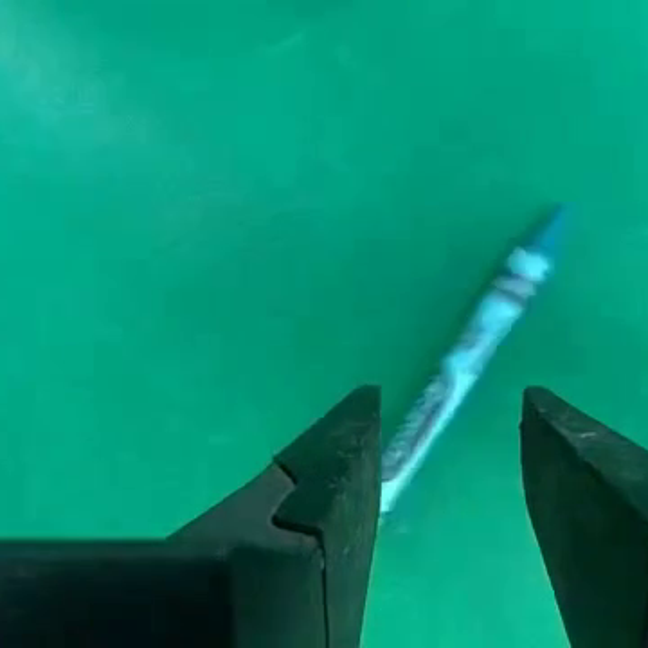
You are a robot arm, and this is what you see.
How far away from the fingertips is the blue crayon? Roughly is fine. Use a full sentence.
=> The straight-line distance between the gripper tips and the blue crayon is 0.04 m.
